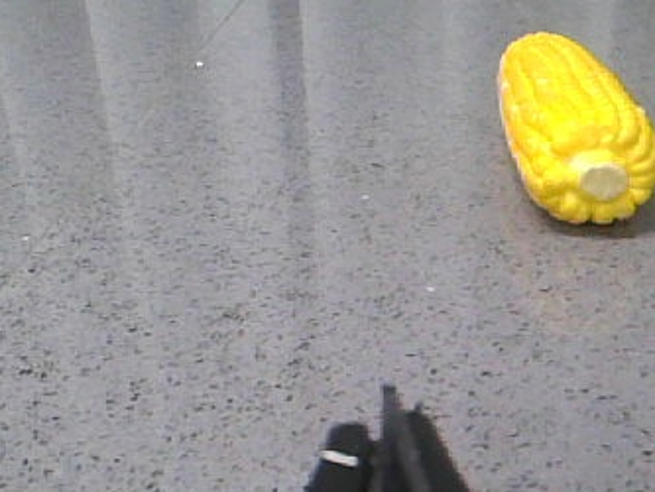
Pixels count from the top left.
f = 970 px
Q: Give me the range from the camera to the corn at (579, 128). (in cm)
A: Close to 34.0cm.
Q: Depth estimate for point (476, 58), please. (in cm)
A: 57.0cm from the camera.
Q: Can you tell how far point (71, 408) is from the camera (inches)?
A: The depth is 10.9in.
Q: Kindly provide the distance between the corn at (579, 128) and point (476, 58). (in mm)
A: Straight line: 240mm.
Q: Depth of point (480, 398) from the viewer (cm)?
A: Looks like 27.1cm.
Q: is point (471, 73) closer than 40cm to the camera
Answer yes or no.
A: No
